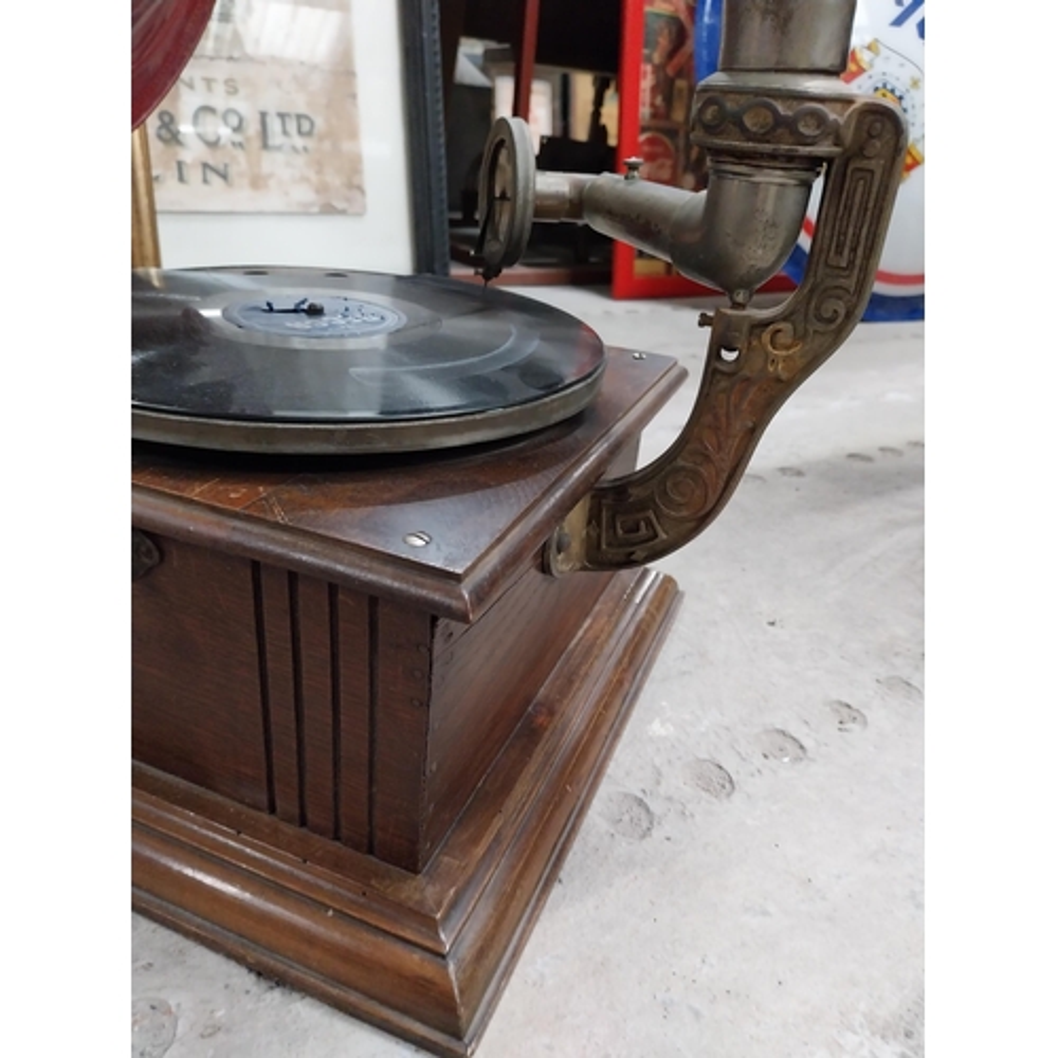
The black record at (348, 360) and the metal bracket at (752, 365) sit about 199 mm from each other.
Taking its longest dimension, the black record measures about 237 mm.
